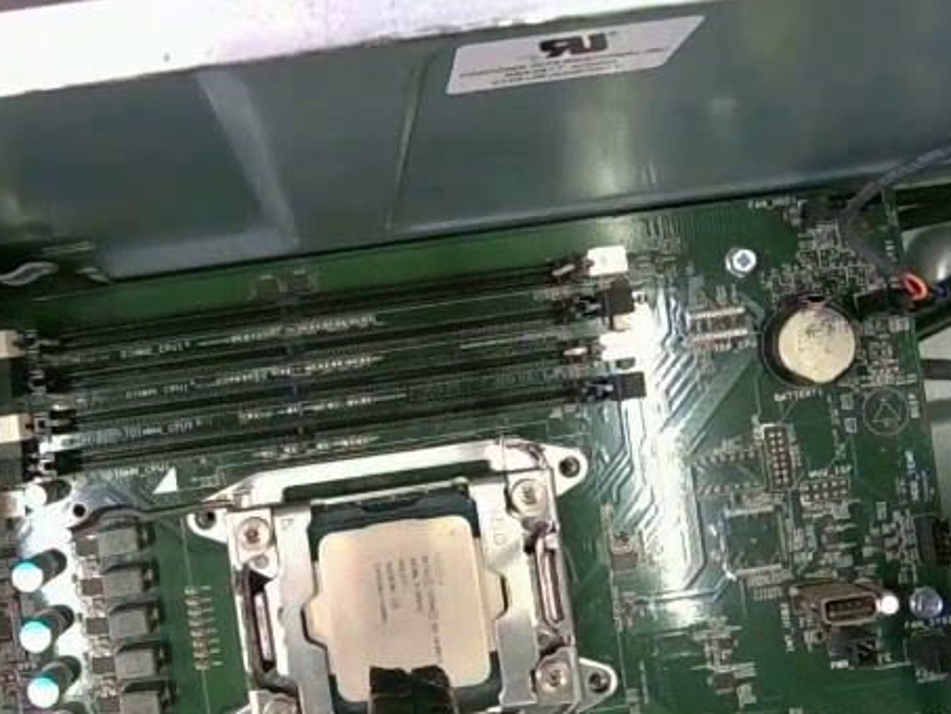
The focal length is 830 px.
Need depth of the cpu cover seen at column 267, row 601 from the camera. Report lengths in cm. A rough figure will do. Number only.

21

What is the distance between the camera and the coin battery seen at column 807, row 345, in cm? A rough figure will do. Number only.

21

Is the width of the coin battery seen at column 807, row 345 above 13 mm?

yes

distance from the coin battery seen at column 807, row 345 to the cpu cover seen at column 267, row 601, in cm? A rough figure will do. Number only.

15

